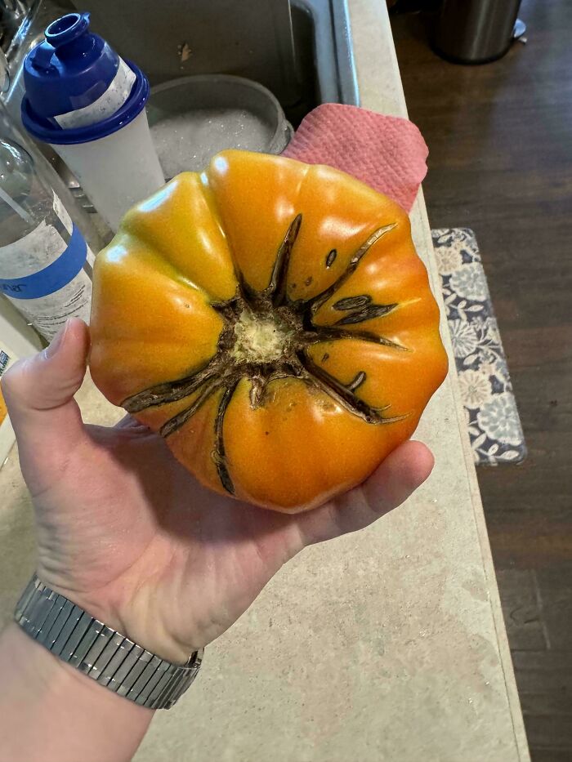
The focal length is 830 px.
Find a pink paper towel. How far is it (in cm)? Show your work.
Position in the image: (364, 149)
Edges: (300, 124), (426, 171)
Size in the image = sqrt((426 - 300)^2 + (171 - 124)^2) = 134 px
True size ≈ 9.2 cm
Distance from the camera = focal length * true size / size in the image = 830 * 9.2 / 134 = 57.0 cm
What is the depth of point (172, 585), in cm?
42.8
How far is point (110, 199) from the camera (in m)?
0.520
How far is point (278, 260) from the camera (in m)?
0.346
